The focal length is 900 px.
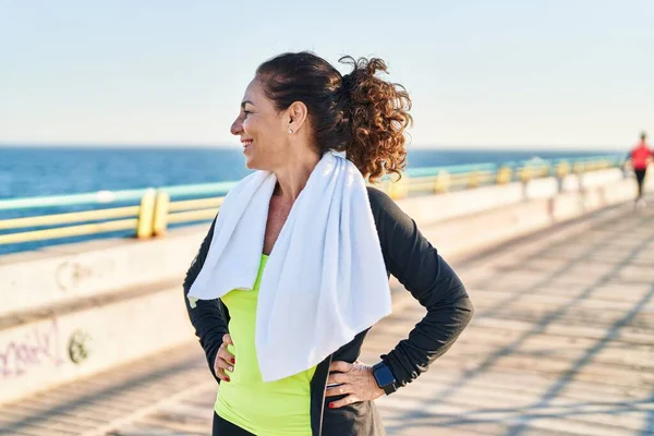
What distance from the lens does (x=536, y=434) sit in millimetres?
5633

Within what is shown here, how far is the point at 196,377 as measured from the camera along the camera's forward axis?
6965 millimetres

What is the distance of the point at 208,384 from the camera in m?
6.76

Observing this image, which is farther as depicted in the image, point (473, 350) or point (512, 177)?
point (512, 177)

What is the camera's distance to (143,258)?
841 cm

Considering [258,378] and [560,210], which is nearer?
[258,378]

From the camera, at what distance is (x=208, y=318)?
2787 millimetres

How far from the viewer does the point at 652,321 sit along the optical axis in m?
9.33

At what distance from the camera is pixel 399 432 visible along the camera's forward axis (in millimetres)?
5672

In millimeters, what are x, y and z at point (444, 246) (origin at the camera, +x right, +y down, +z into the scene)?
(1841, 454, 14180)

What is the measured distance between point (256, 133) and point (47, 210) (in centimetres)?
5580

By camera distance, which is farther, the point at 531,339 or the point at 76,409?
the point at 531,339

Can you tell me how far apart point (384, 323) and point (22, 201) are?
12.9ft

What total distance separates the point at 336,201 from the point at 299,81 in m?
0.35

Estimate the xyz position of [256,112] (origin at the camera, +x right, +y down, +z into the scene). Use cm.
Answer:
(-19, -29, 245)

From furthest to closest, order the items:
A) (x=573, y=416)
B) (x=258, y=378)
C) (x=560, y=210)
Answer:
(x=560, y=210), (x=573, y=416), (x=258, y=378)

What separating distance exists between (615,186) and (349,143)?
28241mm

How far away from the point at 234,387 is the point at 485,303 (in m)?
8.10

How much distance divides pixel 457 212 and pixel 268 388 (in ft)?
52.0

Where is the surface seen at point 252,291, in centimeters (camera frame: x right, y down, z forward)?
(-20, 19, 238)

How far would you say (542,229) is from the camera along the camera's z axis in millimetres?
19609

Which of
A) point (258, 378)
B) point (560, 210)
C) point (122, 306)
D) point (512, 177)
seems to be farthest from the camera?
point (512, 177)

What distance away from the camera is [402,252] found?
2314mm
